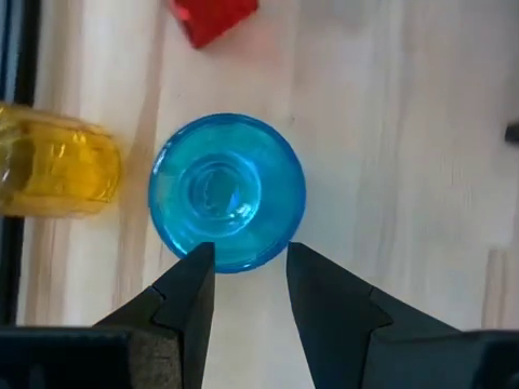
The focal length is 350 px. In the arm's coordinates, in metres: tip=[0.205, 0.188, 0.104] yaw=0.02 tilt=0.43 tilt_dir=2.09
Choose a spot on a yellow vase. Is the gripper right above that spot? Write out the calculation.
Yellow vase: at (23, 161)
Spot straight below the gripper: (267, 245)
Error right in the image ≈ -0.115 m
Error up in the image ≈ 0.038 m
Image right, in the arm's axes = (cos(yaw), sin(yaw)) = (cos(0.02), sin(0.02)) = (1.000, 0.020)
Image up, in the arm's axes = (-sin(yaw), cos(yaw)) = (-0.020, 1.000)
Move = error right * image right + error up * image up = -0.115 * (1.000, 0.020) + 0.038 * (-0.020, 1.000) = (-0.116, 0.036) m
New position = tip + move = (0.205, 0.188) + (-0.116, 0.036) = (0.089, 0.224) m
Length of the move = sqrt((-0.116)^2 + 0.036^2) = 0.121 m
Lined up (within 0.02 m)? 0.121 >= 0.02, so no
